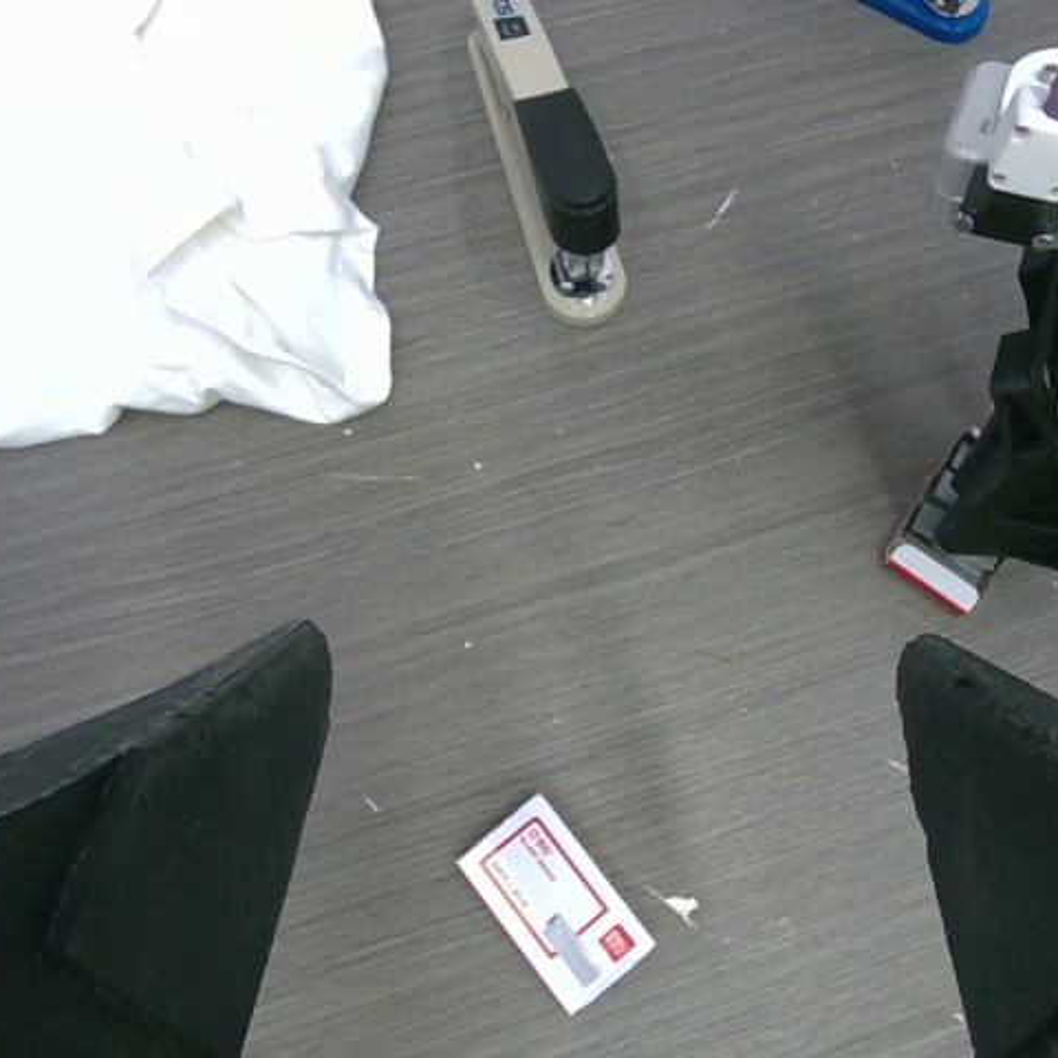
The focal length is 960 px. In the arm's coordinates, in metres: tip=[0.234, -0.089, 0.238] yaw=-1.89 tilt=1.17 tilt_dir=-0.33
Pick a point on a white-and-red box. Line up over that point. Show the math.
White-and-red box: pixel (567, 920)
Spot straight below the gripper: (593, 752)
Offset right in the image ≈ -0.008 m
Offset up in the image ≈ -0.058 m
Image right, in the arm's axes = (cos(yaw), sin(yaw)) = (cos(-1.89), sin(-1.89)) = (-0.314, -0.949)
Image up, in the arm's axes = (-sin(yaw), cos(yaw)) = (0.949, -0.314)
Move = offset right × image right + offset up × image up = -0.008 × (-0.314, -0.949) + (-0.058) × (0.949, -0.314) = (-0.053, 0.026) m
Goal = tip + move = (0.234, -0.089) + (-0.053, 0.026) = (0.181, -0.063) m
Length of the move = √((-0.053)² + 0.026²) = 0.059 m
Lined up to begin with (within 0.02 m)? 0.059 ≥ 0.02, so no
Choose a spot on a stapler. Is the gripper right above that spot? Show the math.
Stapler: pixel (563, 181)
Spot straight below the gripper: (593, 752)
Offset right in the image ≈ -0.014 m
Offset up in the image ≈ 0.198 m
Image right, in the arm's axes = (cos(yaw), sin(yaw)) = (cos(-1.89), sin(-1.89)) = (-0.314, -0.949)
Image up, in the arm's axes = (-sin(yaw), cos(yaw)) = (0.949, -0.314)
Move = offset right × image right + offset up × image up = -0.014 × (-0.314, -0.949) + 0.198 × (0.949, -0.314) = (0.192, -0.049) m
Goal = tip + move = (0.234, -0.089) + (0.192, -0.049) = (0.426, -0.138) m
Length of the move = √(0.192² + (-0.049)²) = 0.198 m
Lined up (within 0.02 m)? 0.198 ≥ 0.02, so no
